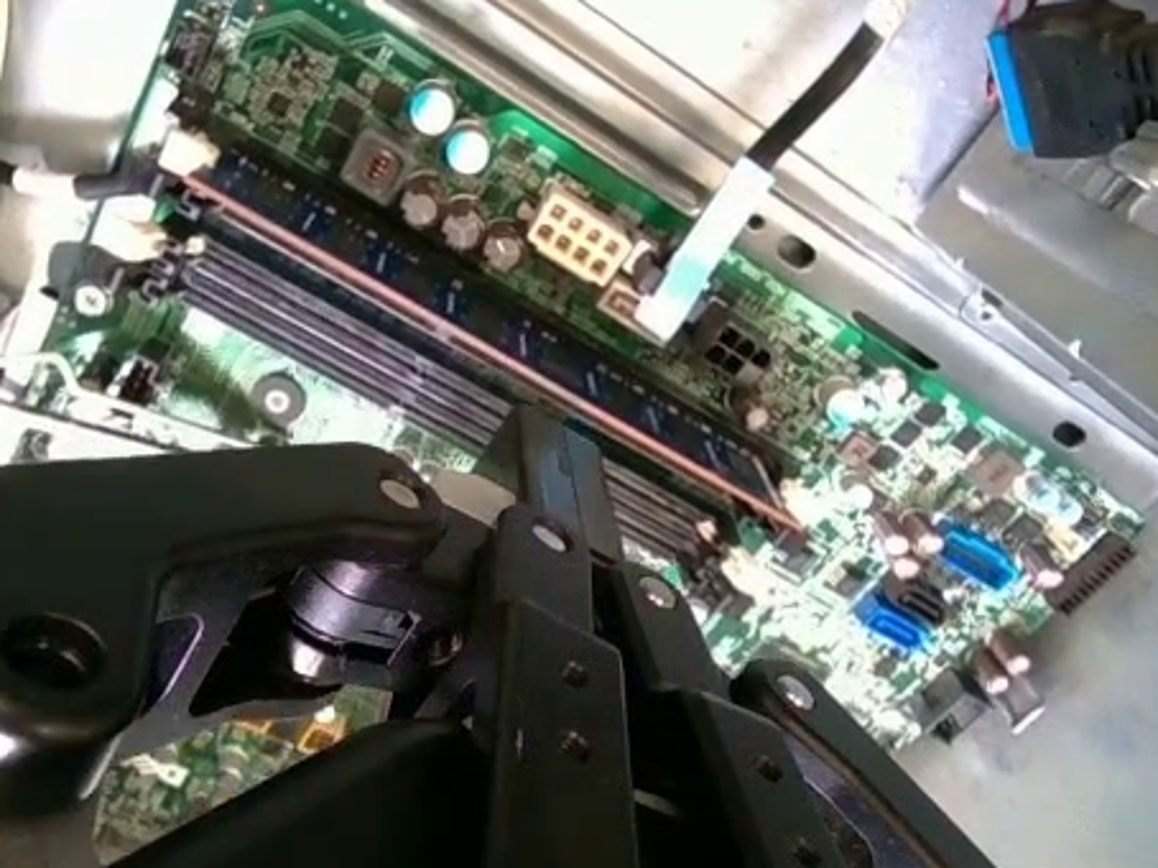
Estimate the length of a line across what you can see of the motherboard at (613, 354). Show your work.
True size ≈ 24.1 cm
Edges: (130, 140), (1109, 575)
Apparent size = √((1109 − 130)² + (575 − 140)²) = 1071 px
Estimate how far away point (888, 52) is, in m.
0.204
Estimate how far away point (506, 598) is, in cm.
10.2
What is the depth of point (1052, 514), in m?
0.234
